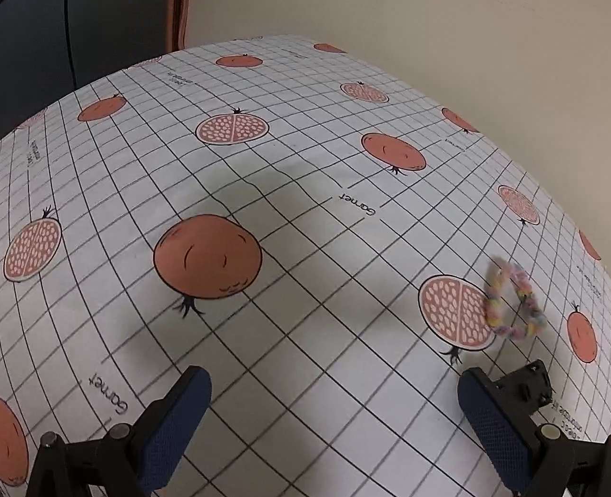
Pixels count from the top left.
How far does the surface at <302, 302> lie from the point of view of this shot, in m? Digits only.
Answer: 0.172
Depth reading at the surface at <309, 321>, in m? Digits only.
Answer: 0.166
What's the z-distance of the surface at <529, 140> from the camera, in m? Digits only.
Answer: 0.338
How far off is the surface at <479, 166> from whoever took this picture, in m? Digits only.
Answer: 0.319
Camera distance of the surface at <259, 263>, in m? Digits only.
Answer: 0.183
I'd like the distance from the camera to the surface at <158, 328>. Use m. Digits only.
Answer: 0.148
